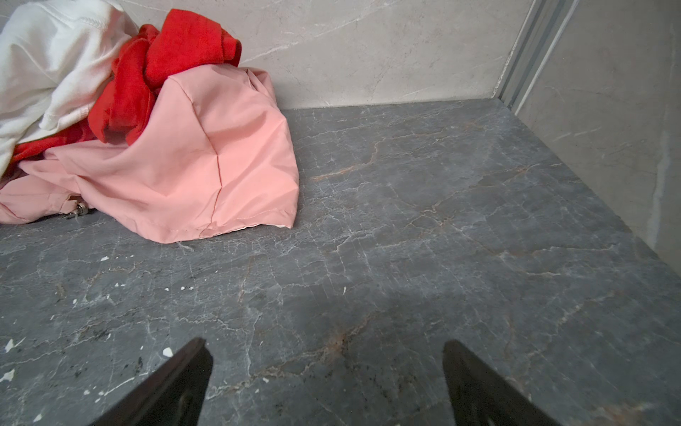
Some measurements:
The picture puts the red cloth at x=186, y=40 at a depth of 22.6cm.
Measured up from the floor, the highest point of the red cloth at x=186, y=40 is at 13.4cm.
